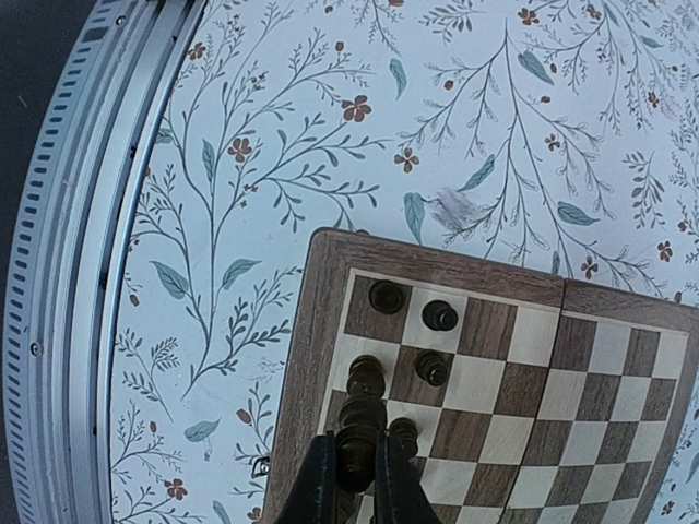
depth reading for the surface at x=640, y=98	8.6 inches
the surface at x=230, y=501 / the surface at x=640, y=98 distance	17.0 inches
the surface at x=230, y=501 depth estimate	8.1 inches
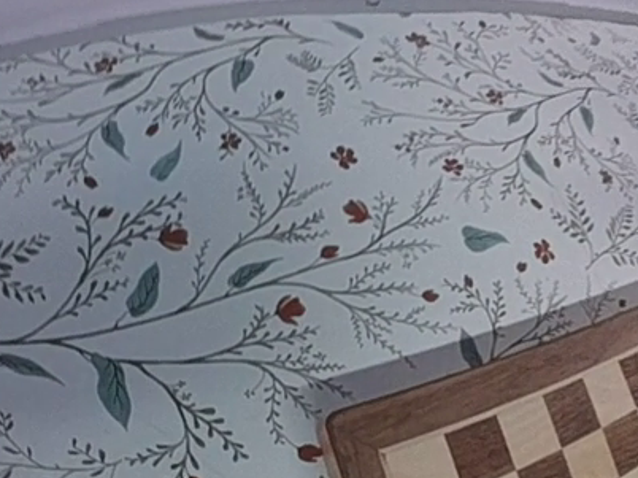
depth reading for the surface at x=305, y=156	13.0 inches
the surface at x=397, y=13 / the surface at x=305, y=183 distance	7.9 inches
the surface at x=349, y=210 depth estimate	12.4 inches
